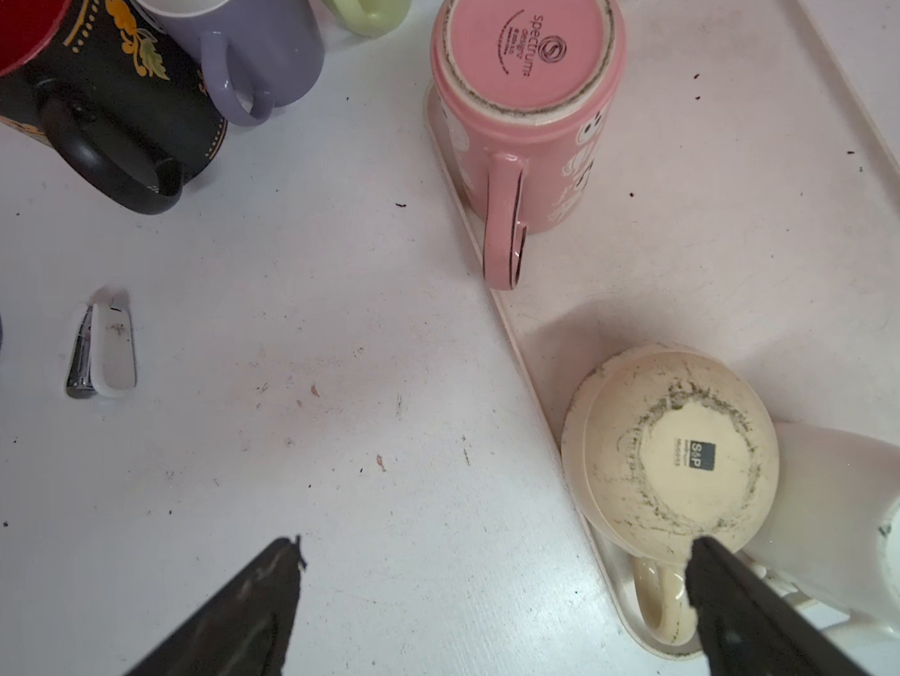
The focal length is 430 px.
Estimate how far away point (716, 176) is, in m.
0.289
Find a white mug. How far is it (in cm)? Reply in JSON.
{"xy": [880, 532], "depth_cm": 16.2}
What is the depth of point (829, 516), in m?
0.180
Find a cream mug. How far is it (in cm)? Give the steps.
Pixel: (669, 439)
Opposite edges: (597, 530), (772, 427)
Apparent span = sqrt((772 - 597)^2 + (530 - 427)^2) = 203 px
Physical span: about 8.9 cm
Distance = focal length * physical span / apparent span = 430 * 8.9 / 203 = 18.9 cm
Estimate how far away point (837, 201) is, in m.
0.282
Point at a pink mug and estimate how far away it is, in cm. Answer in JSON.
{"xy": [529, 27], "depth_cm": 18.6}
